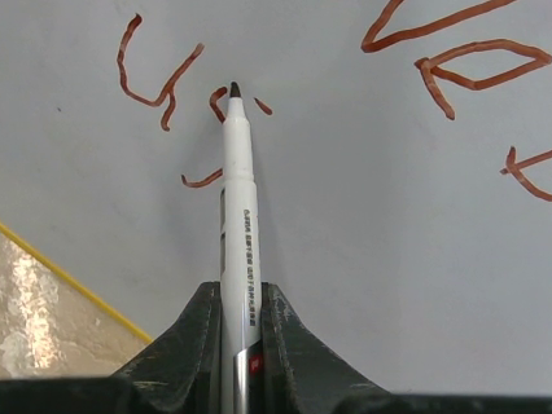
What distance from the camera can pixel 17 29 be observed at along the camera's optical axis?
265 millimetres

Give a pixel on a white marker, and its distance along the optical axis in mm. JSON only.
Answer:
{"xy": [240, 199], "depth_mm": 134}

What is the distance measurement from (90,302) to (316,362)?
21.2 cm

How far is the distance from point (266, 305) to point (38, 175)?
0.196m

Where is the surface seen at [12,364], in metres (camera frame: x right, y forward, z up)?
(-0.141, 0.260, -0.084)

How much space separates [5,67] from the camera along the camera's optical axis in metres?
0.263

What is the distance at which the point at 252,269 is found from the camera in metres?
0.124

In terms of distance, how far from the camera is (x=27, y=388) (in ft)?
0.105

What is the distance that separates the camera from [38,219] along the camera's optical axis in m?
0.265

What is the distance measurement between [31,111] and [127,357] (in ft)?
0.468

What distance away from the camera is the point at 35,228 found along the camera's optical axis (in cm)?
26.5

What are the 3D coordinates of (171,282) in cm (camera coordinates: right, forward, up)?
(-5.7, 27.6, -4.2)

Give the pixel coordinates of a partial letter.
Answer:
[169, 89]

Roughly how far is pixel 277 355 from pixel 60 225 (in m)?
0.212

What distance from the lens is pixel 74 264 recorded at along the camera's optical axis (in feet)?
0.882

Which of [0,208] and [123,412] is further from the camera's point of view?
[0,208]

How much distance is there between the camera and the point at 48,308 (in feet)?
0.870

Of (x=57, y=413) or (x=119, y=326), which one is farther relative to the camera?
(x=119, y=326)
